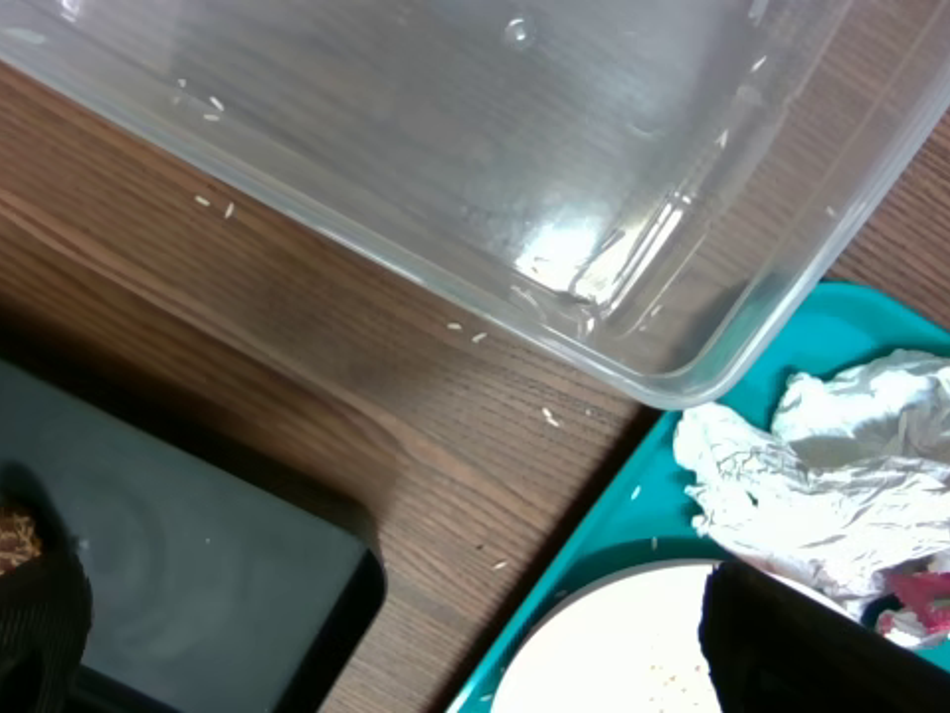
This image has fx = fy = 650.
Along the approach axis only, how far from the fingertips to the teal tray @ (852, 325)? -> 17.3 cm
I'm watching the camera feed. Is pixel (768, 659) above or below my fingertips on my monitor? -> below
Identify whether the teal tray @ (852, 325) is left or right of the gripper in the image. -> right
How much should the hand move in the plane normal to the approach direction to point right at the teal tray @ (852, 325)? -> 18.9 cm right; 3.2 cm down
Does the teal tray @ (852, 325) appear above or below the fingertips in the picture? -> above
